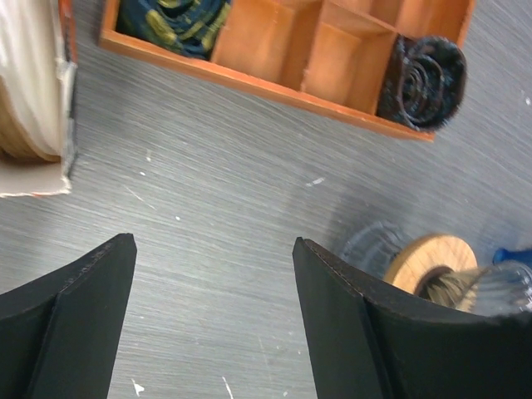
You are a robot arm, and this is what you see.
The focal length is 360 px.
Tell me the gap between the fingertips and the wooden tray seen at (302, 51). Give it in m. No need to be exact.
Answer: 0.25
